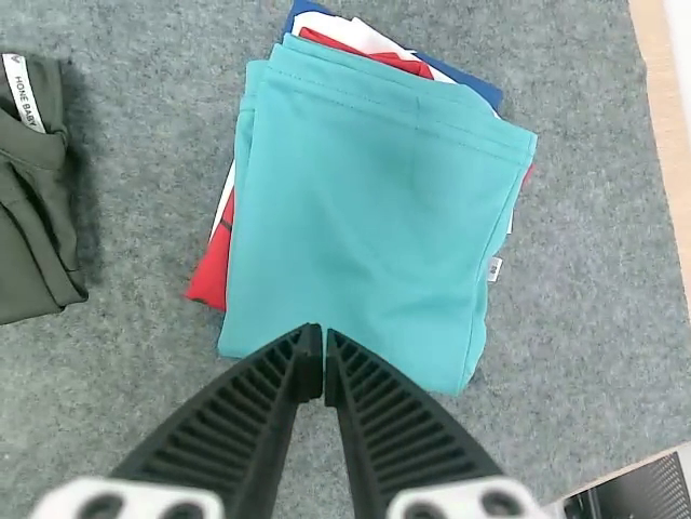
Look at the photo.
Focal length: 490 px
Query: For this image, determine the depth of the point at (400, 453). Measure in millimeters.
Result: approx. 88 mm
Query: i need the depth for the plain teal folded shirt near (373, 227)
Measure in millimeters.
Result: approx. 257 mm
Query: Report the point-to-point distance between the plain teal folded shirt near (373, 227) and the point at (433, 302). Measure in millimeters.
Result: approx. 51 mm
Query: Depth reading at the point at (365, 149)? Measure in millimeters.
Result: approx. 251 mm
